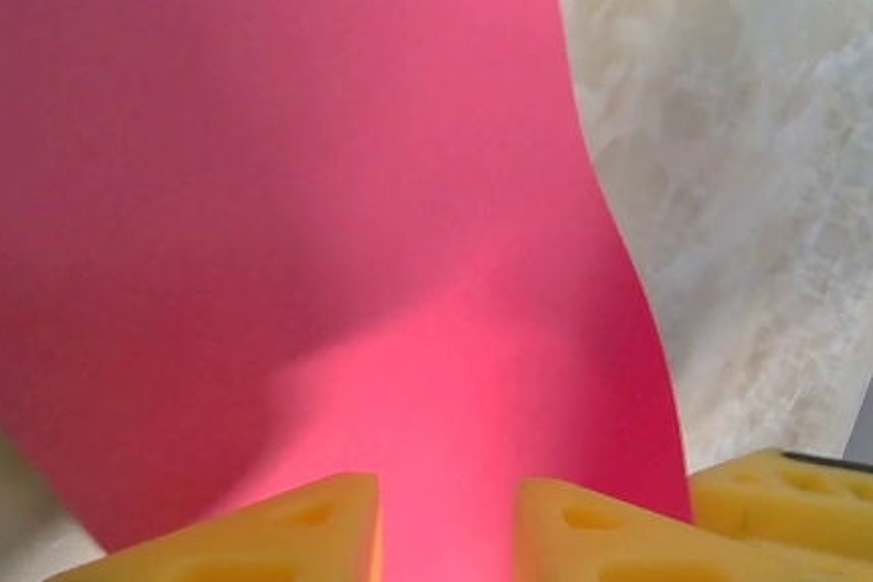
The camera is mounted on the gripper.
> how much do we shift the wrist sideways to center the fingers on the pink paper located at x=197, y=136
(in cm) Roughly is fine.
It comes to 3 cm left.
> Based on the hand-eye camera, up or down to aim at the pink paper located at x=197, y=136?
Go up.
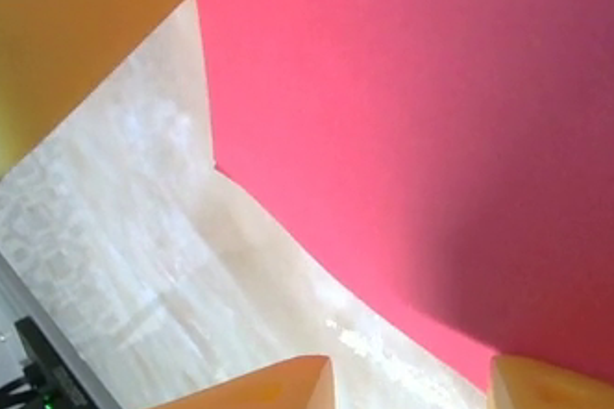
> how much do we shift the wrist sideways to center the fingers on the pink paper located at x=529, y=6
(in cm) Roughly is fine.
It comes to 1 cm right.
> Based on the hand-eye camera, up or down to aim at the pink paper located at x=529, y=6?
Go up.
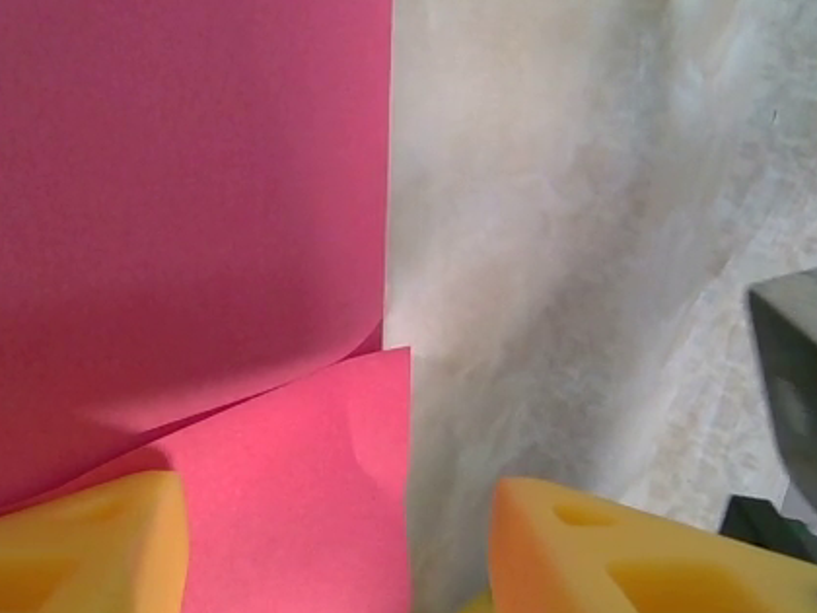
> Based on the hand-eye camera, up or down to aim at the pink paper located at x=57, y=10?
Go up.
